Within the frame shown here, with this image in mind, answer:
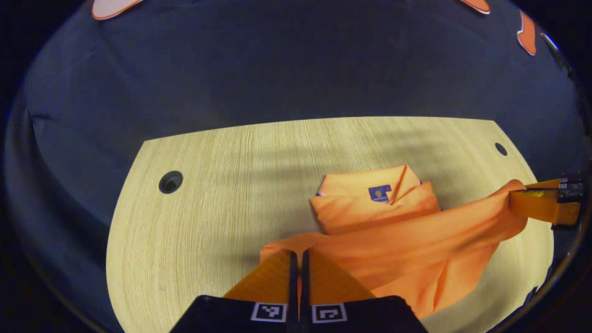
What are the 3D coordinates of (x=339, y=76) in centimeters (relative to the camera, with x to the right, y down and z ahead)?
(7.7, -18.3, 31.4)

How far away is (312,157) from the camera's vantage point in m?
0.37

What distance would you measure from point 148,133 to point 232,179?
300 millimetres

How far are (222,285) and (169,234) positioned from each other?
139 millimetres

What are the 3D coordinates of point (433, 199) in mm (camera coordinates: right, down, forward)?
(233, 64, 273)

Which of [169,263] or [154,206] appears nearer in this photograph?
[169,263]

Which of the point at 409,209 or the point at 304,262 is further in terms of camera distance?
the point at 409,209

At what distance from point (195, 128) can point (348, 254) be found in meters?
0.42

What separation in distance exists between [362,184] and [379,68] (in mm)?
240

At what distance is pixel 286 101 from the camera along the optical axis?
1.206 ft

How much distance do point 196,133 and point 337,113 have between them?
339 millimetres

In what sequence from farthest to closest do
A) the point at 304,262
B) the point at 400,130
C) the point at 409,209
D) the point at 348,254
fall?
the point at 400,130 → the point at 409,209 → the point at 348,254 → the point at 304,262

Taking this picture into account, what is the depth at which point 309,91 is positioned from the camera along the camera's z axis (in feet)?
1.13

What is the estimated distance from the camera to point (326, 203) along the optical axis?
0.29 meters

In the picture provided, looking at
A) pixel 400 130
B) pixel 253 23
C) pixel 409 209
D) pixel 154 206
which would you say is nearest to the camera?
pixel 253 23

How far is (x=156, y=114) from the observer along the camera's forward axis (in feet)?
1.16

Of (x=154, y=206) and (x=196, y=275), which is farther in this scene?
(x=154, y=206)

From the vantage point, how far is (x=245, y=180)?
0.34 meters

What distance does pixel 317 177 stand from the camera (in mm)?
338

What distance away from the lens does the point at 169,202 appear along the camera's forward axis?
0.32m

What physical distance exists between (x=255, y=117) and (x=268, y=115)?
0.03 m

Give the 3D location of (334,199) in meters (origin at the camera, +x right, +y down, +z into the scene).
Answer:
(0.059, 0.058, 0.293)

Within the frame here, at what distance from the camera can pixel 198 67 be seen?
0.28 m
